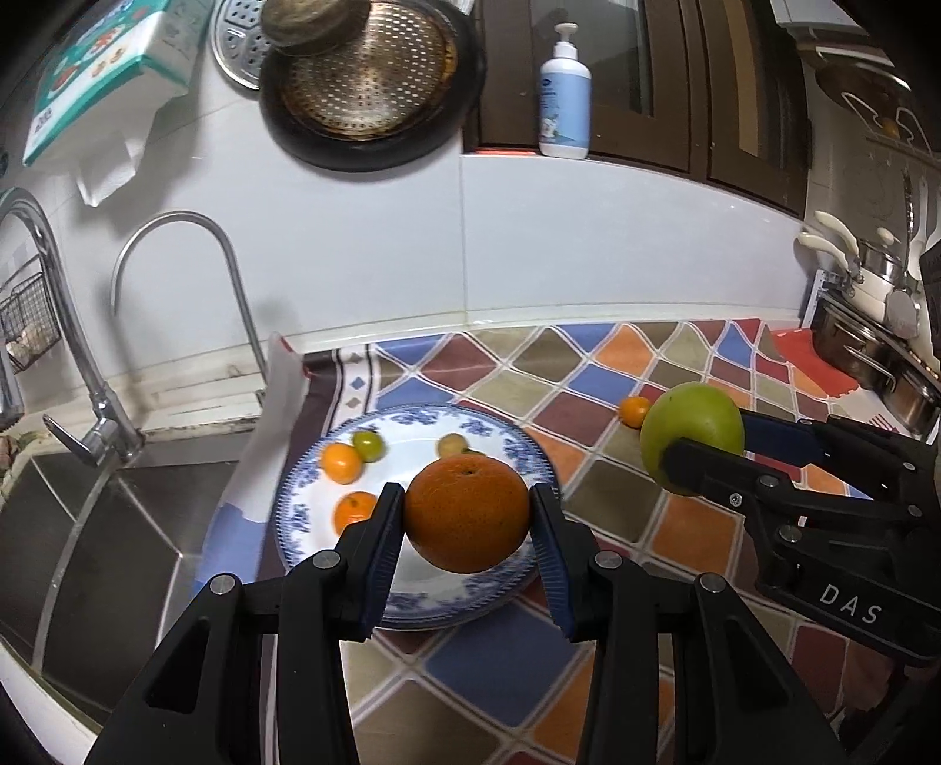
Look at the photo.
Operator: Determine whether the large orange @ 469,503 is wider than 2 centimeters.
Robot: Yes
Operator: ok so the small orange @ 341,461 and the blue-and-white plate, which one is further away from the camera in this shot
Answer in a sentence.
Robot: The small orange sits farther back.
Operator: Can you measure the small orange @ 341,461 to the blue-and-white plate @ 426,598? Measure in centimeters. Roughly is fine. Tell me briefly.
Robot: Straight line: 13 centimeters.
